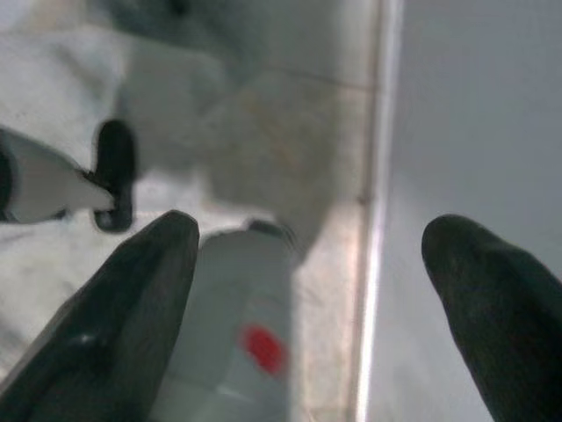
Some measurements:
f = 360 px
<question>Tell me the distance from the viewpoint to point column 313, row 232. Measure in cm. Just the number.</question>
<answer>62.8</answer>
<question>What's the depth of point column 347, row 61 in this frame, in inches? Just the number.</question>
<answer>22.6</answer>
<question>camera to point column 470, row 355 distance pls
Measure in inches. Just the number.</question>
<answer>3.1</answer>
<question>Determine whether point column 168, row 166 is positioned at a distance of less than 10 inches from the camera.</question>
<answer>No</answer>
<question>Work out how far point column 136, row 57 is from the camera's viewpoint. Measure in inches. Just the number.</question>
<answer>22.9</answer>
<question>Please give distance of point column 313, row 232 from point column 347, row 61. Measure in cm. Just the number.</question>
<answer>29.0</answer>
